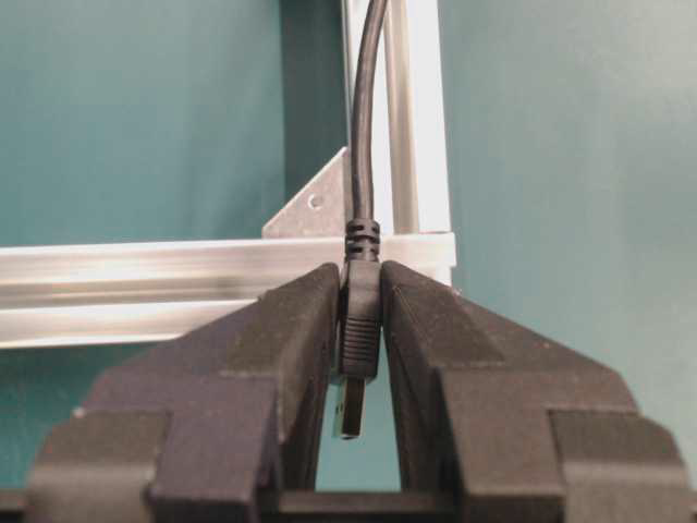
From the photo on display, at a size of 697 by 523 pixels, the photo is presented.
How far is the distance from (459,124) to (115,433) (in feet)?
0.659

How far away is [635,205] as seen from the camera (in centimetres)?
25.0

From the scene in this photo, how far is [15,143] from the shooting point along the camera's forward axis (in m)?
0.234

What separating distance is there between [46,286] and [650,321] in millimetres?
203

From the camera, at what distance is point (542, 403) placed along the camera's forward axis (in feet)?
0.244

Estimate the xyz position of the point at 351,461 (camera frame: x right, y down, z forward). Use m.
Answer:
(0.005, 0.068, 0.232)

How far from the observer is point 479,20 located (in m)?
0.253

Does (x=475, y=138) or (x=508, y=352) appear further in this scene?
(x=475, y=138)

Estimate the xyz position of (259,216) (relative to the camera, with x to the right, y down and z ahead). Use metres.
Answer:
(-0.026, -0.014, 0.238)

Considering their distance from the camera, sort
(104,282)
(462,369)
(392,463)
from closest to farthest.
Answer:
(462,369) < (104,282) < (392,463)

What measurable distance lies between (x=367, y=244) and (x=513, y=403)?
0.089 meters

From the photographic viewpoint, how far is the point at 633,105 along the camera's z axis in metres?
0.254

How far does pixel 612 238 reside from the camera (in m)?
0.248

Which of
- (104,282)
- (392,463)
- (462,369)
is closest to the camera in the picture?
(462,369)

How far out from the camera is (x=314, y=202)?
0.219 metres

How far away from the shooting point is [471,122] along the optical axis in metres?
0.248

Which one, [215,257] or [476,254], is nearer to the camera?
[215,257]

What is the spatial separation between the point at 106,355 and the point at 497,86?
166 millimetres

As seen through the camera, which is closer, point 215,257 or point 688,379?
point 215,257

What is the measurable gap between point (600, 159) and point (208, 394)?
0.213 meters

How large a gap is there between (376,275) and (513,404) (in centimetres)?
8.4

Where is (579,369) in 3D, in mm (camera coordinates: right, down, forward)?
(28, 13, 80)

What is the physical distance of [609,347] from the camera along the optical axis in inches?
9.61
